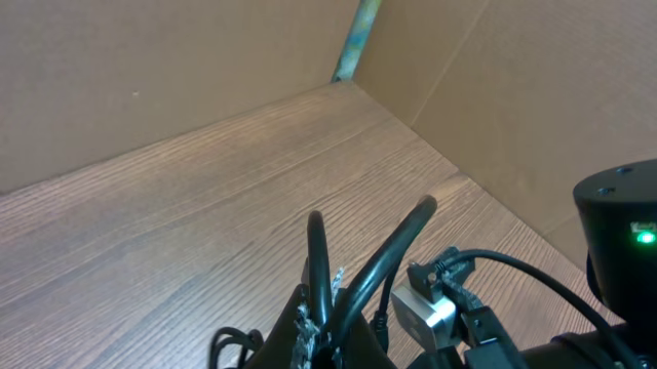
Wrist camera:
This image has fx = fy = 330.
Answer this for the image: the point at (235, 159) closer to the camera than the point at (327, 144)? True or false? true
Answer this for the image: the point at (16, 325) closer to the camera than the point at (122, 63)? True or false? true
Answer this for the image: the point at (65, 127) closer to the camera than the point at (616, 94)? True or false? true
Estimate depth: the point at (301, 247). The range from the camera to the point at (301, 247) is 53.6 cm.
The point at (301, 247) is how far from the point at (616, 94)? distance from the point at (616, 94) to the point at (301, 247) is roughly 55.9 cm
